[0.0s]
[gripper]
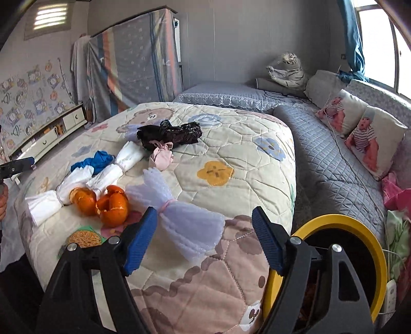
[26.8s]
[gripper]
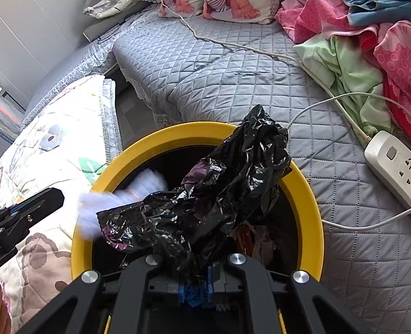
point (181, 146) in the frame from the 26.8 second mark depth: 25cm
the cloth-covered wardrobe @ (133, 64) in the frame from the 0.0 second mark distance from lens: 165cm
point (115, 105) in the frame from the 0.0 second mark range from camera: 207cm
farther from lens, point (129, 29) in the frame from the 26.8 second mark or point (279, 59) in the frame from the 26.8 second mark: point (129, 29) in the frame from the 26.8 second mark
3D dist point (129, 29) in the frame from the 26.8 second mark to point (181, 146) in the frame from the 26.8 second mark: 128cm
